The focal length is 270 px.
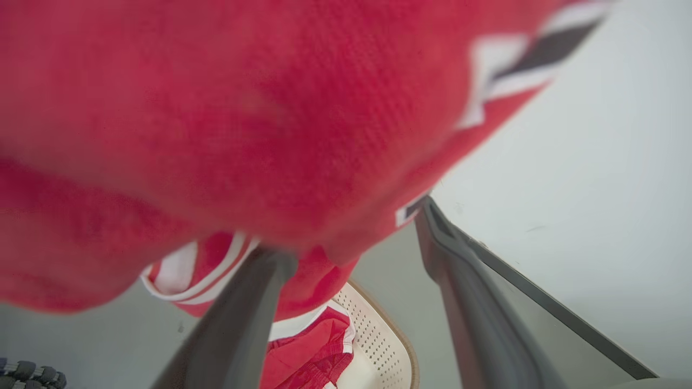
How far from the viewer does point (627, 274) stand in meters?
0.519

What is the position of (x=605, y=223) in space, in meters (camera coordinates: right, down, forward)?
(0.513, 0.021, 0.516)

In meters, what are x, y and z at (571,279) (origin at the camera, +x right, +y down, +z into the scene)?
(0.520, 0.155, 0.606)

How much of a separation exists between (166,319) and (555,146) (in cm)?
90.0

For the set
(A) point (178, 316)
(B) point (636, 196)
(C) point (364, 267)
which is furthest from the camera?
(C) point (364, 267)

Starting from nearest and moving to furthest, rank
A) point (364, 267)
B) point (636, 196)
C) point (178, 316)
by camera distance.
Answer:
point (636, 196) → point (178, 316) → point (364, 267)

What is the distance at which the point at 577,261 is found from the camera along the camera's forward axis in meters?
0.582

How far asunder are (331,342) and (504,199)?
521 mm

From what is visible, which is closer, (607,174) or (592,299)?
(607,174)

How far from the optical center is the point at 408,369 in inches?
17.03

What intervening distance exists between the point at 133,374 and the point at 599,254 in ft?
3.219

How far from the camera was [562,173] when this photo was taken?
541 mm

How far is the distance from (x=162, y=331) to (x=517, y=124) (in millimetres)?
879

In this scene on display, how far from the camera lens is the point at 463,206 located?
2.444 ft

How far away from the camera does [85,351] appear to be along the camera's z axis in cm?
51.0

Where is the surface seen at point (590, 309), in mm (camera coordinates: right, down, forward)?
(564, 225, 600)

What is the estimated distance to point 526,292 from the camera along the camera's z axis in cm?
70.2

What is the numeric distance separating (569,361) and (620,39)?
670 millimetres

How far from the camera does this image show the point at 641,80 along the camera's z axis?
15.87 inches

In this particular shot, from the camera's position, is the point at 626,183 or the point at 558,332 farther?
the point at 558,332

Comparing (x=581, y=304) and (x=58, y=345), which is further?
(x=581, y=304)

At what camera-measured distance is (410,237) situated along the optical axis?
829mm

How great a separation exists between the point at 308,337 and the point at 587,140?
24.71 inches
